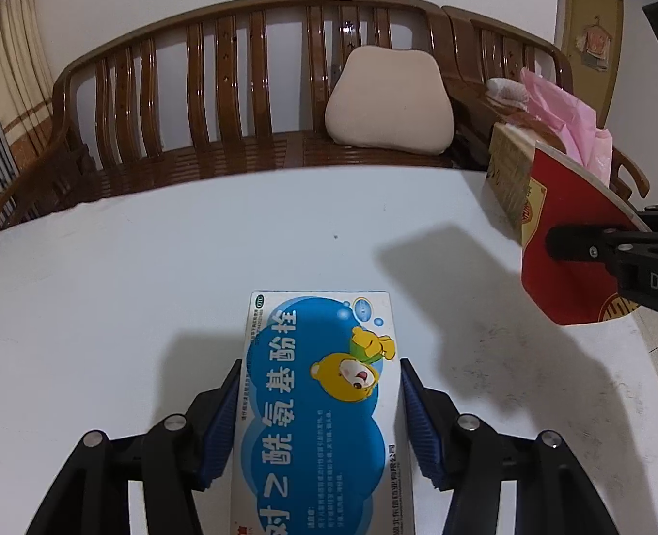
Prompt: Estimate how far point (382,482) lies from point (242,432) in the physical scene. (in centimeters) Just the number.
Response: 4.9

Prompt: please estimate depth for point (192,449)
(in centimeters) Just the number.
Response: 6.4

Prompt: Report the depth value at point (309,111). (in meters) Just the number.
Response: 1.050

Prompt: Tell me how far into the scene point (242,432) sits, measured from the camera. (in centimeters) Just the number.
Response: 8.5

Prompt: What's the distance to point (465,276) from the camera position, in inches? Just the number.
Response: 8.4

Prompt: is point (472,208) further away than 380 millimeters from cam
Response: no

